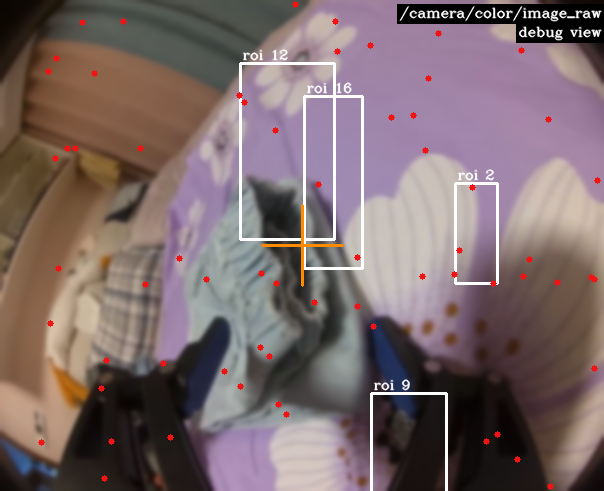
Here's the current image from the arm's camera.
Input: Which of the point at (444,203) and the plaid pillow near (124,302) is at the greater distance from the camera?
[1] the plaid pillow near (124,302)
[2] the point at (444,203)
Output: 1
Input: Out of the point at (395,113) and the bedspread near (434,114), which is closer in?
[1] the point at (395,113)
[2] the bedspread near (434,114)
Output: 2
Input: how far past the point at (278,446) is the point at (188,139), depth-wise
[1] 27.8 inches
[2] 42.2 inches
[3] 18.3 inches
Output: 2
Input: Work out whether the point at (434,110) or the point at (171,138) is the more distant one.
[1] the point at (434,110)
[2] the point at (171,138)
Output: 2
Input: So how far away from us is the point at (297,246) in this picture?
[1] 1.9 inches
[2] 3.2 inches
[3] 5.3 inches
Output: 3
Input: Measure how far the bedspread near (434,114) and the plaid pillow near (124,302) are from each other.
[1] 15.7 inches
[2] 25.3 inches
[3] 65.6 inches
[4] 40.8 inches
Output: 4
